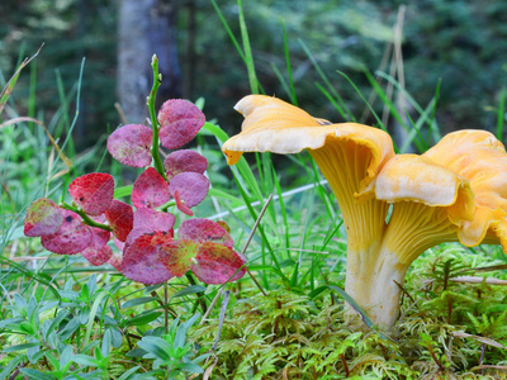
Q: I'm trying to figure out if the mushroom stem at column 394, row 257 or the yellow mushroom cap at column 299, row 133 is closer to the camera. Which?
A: the yellow mushroom cap
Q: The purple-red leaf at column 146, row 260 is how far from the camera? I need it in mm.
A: 189 mm
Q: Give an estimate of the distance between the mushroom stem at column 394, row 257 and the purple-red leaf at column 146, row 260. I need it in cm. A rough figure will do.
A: 9 cm
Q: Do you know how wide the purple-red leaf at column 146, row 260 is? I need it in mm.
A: 16 mm
